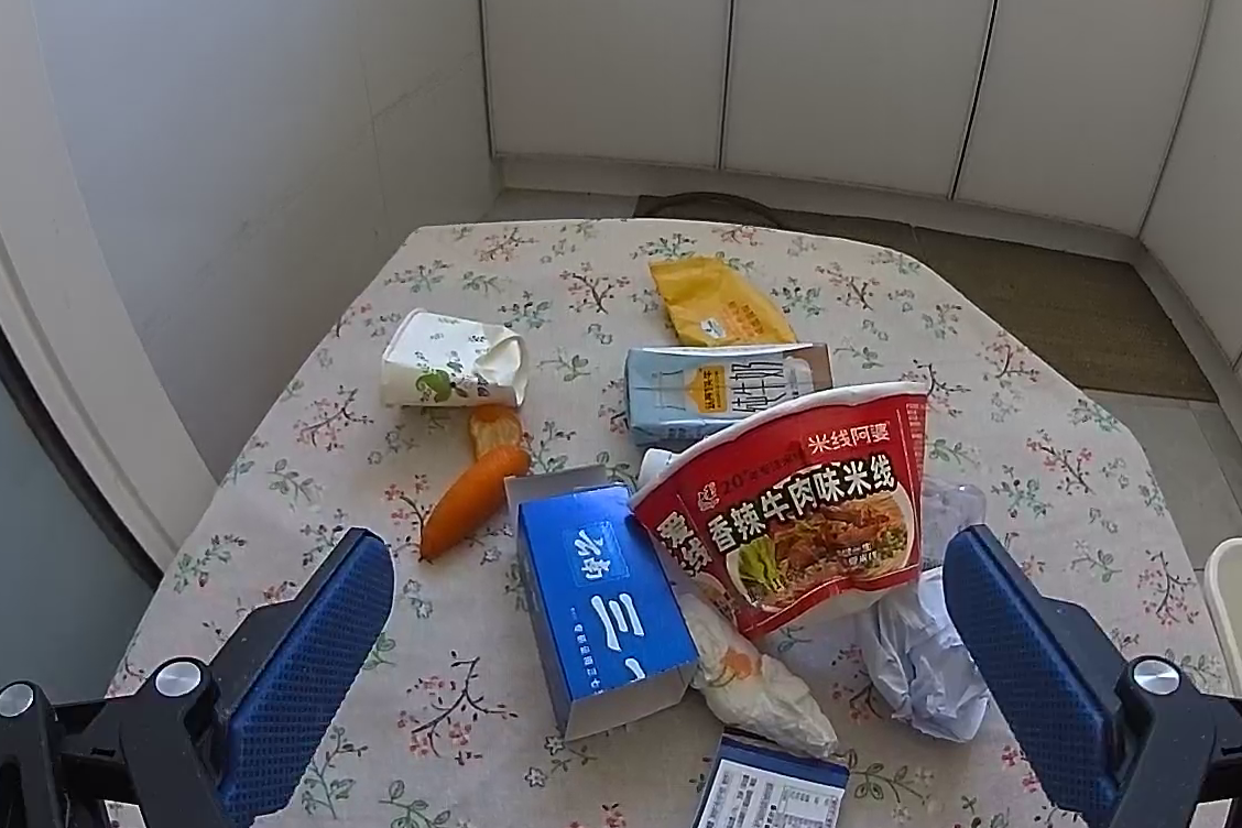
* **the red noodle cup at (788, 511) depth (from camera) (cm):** 27
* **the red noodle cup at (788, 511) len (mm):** 124
